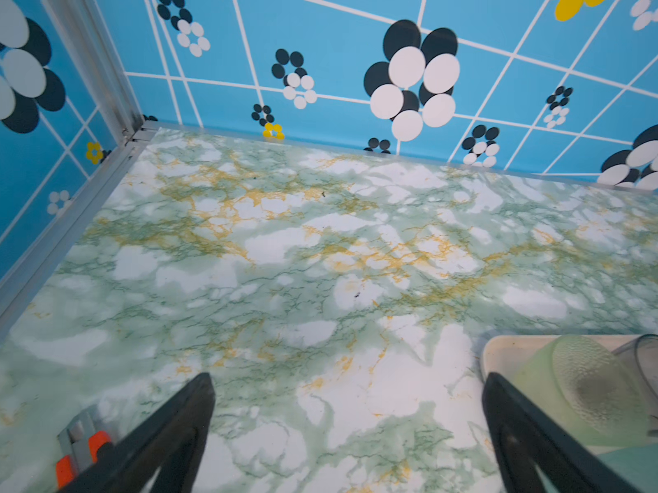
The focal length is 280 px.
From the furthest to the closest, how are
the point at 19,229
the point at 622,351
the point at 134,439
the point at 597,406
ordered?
the point at 19,229, the point at 622,351, the point at 597,406, the point at 134,439

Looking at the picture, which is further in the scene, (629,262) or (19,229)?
(629,262)

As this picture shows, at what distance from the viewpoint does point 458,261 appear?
365 mm

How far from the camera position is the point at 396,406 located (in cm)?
26.5

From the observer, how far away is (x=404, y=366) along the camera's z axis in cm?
28.6

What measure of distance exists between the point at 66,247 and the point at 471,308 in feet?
1.529

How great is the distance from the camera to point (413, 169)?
463 mm

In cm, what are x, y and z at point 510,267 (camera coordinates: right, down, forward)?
(25.0, 2.7, 36.7)

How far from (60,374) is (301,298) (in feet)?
0.699

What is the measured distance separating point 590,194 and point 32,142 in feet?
2.813

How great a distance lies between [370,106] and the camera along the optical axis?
0.452 meters

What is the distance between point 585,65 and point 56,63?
0.749m

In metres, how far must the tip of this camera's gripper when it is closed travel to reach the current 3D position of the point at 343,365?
0.196

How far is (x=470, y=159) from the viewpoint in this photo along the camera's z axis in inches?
20.32

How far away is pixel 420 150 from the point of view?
0.508 metres

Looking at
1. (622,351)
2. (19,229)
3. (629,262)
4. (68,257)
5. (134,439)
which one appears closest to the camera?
(134,439)

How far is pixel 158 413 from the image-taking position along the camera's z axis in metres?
0.077

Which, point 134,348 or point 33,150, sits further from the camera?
point 33,150

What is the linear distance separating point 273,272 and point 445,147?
0.389m

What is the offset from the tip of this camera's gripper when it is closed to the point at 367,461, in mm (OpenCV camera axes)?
(27, 124, 145)

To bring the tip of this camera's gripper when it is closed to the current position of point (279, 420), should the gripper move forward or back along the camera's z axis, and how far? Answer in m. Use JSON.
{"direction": "forward", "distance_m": 0.156}

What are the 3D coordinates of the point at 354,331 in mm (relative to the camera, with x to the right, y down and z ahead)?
(29, 84, 301)

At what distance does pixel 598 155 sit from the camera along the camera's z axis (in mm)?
495

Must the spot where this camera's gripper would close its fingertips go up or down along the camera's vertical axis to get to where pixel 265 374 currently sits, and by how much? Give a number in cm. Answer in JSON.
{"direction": "down", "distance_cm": 6.6}

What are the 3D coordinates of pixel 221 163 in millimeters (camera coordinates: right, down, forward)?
(-160, -119, 423)

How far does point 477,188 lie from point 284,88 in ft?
1.172

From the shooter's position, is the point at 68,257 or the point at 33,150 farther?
the point at 33,150
